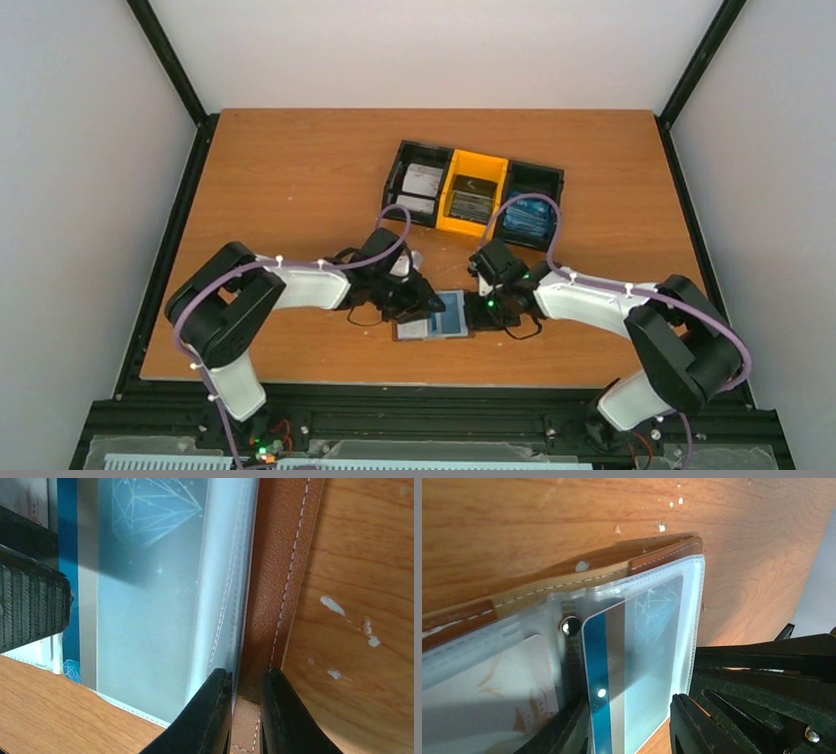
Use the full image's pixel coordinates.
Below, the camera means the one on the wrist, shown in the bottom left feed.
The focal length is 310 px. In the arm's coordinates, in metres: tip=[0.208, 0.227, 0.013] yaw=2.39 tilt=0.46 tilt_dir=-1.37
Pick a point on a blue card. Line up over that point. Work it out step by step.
Blue card: pixel (144, 587)
Where the gripper would land: (249, 681)
Offset right in the image ≈ -0.032 m
Offset up in the image ≈ 0.030 m
Image right, in the arm's axes = (cos(yaw), sin(yaw)) = (cos(2.39), sin(2.39)) = (-0.731, 0.683)
Image up, in the arm's axes = (-sin(yaw), cos(yaw)) = (-0.683, -0.731)
Move = offset right × image right + offset up × image up = -0.032 × (-0.731, 0.683) + 0.030 × (-0.683, -0.731) = (0.003, -0.044) m
Target = tip + move = (0.208, 0.227) + (0.003, -0.044) = (0.211, 0.183) m
Distance to move = √(0.003² + (-0.044)²) = 0.044 m
Already lined up (within 0.02 m)? 0.044 ≥ 0.02, so no
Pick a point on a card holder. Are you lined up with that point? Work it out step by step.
Card holder: pixel (288, 532)
Where the gripper would land: (249, 681)
Offset right in the image ≈ 0.011 m
Offset up in the image ≈ 0.047 m
Image right, in the arm's axes = (cos(yaw), sin(yaw)) = (cos(2.39), sin(2.39)) = (-0.731, 0.683)
Image up, in the arm's axes = (-sin(yaw), cos(yaw)) = (-0.683, -0.731)
Move = offset right × image right + offset up × image up = 0.011 × (-0.731, 0.683) + 0.047 × (-0.683, -0.731) = (-0.040, -0.027) m
Target = tip + move = (0.208, 0.227) + (-0.040, -0.027) = (0.168, 0.200) m
Distance to move = √((-0.040)² + (-0.027)²) = 0.048 m
Lined up (within 0.02 m)? 0.048 ≥ 0.02, so no
